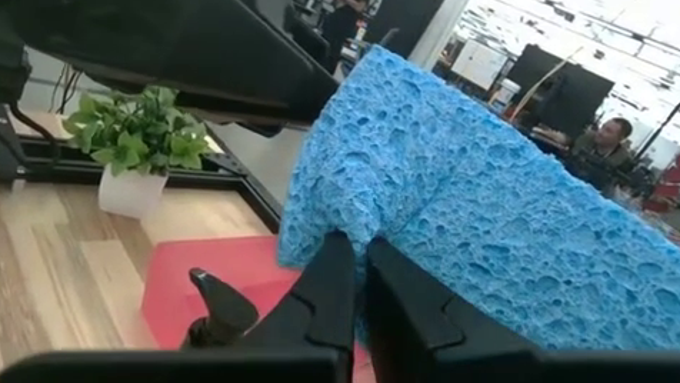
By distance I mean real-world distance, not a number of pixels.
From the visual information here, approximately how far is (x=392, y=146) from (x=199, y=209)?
544 mm

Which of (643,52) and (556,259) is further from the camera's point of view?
(643,52)

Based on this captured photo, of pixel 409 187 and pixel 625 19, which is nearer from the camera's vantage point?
pixel 409 187

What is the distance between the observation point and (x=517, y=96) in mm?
3339

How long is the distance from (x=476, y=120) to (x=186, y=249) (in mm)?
355

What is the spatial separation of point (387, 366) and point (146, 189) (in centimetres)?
48.6

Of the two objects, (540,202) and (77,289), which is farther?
(77,289)

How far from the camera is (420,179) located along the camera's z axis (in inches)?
4.92

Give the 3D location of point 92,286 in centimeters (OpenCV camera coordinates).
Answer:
(-23.1, 8.8, 42.3)

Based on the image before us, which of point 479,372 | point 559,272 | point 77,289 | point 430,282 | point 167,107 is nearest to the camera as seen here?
point 479,372

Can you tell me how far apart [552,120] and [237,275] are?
3130mm

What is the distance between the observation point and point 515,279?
0.396 ft

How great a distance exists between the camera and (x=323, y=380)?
3.6 cm

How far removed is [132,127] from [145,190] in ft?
0.249

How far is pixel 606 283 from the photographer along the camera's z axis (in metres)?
0.120

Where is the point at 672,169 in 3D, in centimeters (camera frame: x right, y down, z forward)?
(222.0, -15.2, 322.9)

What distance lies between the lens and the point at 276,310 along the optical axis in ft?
0.228

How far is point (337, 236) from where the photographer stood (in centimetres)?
10.6

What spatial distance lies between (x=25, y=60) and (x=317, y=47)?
370mm

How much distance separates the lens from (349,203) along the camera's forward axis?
111mm

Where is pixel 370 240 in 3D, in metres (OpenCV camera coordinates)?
(0.006, 0.011, 0.102)

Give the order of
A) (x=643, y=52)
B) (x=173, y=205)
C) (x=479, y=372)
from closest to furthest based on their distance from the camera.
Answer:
(x=479, y=372), (x=173, y=205), (x=643, y=52)

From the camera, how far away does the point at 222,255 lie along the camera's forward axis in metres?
0.471
